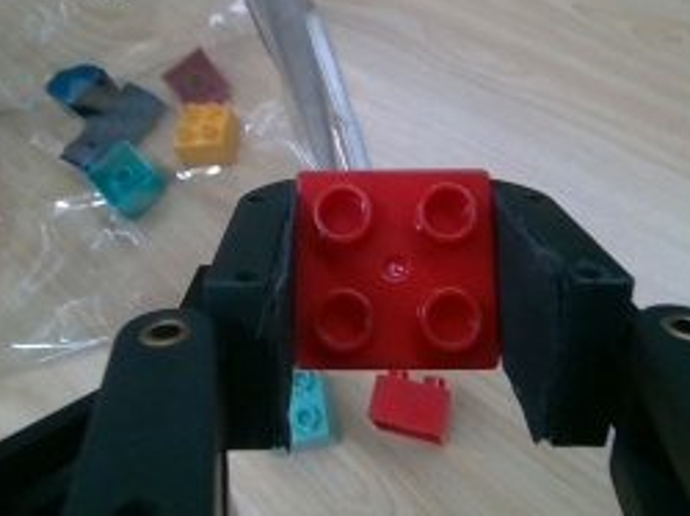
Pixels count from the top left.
What horizontal direction, left or right, takes the red block near 393,227 to the teal square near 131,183 in this picture? left
Is the teal square more than 0.02 meters wide? Yes.
In terms of distance from the camera, is the red block near 393,227 closer or farther than the teal square? closer
